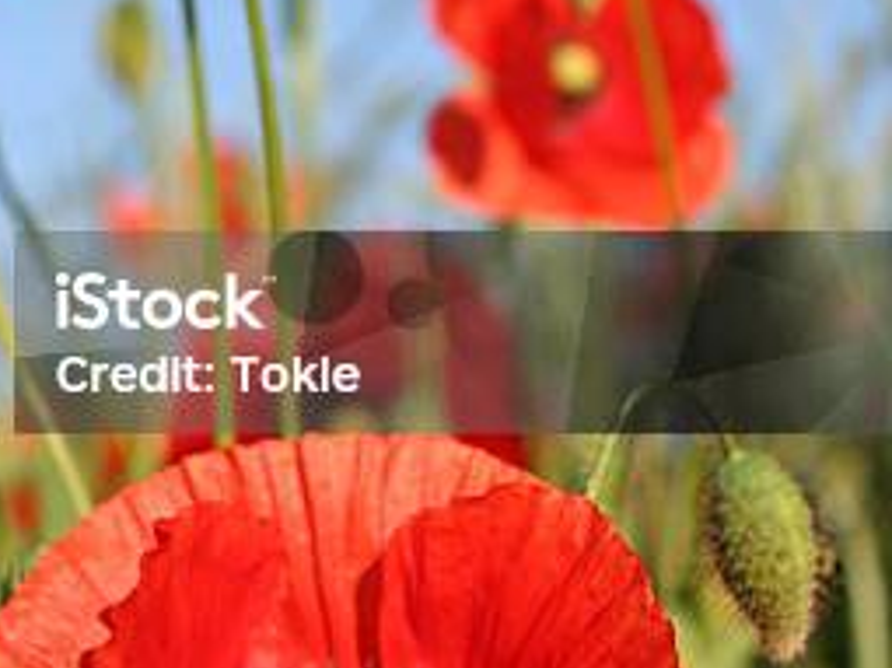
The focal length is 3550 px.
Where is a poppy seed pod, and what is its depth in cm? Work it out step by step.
Location: (767, 550)
Opposite edges: (739, 449), (795, 659)
Size in the image = √((795 − 739)² + (659 − 449)²) = 217 px
Actual size ≈ 2.1 cm
Distance = focal length × actual size ÷ size in the image = 3550 × 2.1 ÷ 217 = 34.4 cm
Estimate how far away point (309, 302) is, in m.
0.349
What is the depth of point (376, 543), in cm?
33.0
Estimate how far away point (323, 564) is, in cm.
33.1
